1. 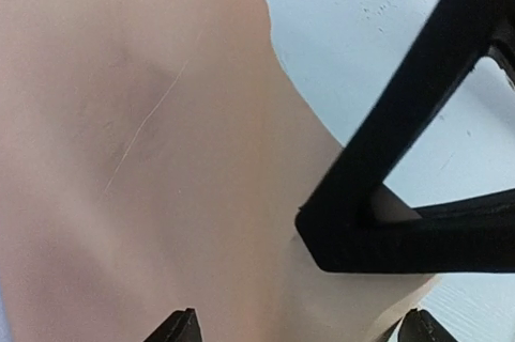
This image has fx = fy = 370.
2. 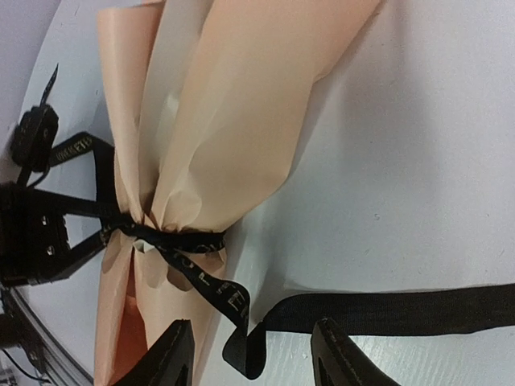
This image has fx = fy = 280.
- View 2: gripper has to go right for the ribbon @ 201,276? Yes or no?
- No.
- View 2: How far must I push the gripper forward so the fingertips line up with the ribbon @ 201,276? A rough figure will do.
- 0.03 metres.
